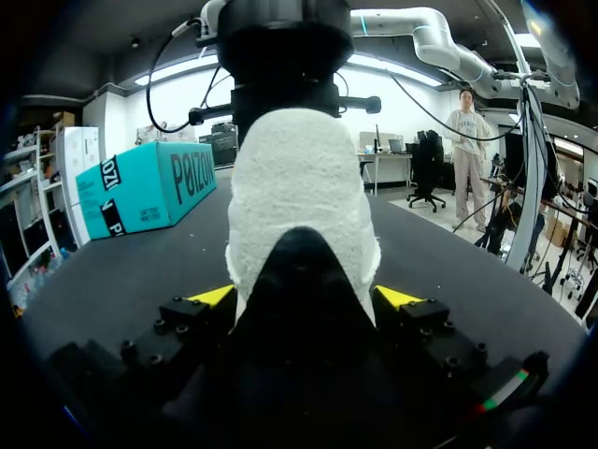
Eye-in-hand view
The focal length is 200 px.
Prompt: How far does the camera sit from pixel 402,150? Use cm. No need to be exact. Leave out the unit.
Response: 310

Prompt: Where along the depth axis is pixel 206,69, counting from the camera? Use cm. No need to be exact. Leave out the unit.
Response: 220

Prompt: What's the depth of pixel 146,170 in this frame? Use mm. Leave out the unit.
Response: 255

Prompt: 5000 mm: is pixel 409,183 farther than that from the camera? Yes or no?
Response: No.

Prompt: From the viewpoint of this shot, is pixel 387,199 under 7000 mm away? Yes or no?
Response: Yes.

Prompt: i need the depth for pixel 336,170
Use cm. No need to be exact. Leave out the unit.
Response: 8

